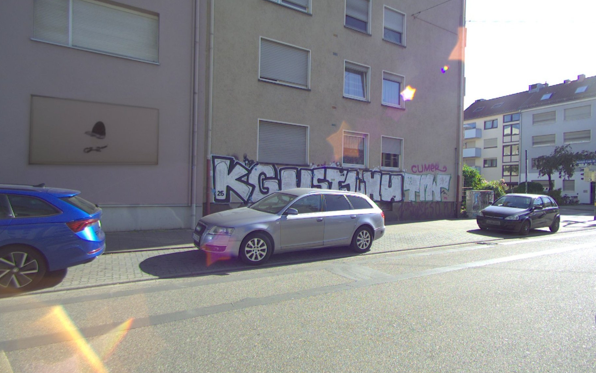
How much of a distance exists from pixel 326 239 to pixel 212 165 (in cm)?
490

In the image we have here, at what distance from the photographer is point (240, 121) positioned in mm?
10864

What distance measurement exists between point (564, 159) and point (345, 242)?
37.4m

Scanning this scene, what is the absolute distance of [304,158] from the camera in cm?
1226

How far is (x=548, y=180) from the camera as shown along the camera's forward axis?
124 feet

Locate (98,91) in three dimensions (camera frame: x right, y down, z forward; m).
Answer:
(-5.44, -2.48, 8.79)

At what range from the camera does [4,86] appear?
7.79 m

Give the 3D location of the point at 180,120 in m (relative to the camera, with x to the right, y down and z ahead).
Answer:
(-3.58, -1.92, 9.84)

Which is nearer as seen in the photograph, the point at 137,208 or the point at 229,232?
the point at 229,232

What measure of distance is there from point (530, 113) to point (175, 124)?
48.9 metres

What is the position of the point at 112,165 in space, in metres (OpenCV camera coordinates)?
(-5.13, -0.55, 8.94)

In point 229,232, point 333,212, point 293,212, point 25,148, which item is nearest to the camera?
point 229,232

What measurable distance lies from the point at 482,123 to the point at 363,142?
4389 centimetres

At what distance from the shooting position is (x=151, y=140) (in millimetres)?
9677

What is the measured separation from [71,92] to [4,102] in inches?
55.8

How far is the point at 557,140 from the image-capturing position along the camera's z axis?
4043 cm

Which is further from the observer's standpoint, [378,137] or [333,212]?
[378,137]

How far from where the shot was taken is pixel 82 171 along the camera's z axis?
8.60 meters

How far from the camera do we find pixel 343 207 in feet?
26.3

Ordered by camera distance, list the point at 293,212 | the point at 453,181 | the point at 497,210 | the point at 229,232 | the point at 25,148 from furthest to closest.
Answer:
the point at 453,181 → the point at 497,210 → the point at 25,148 → the point at 293,212 → the point at 229,232

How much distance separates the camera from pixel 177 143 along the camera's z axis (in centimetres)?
984

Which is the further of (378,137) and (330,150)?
(378,137)

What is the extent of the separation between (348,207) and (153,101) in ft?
20.9
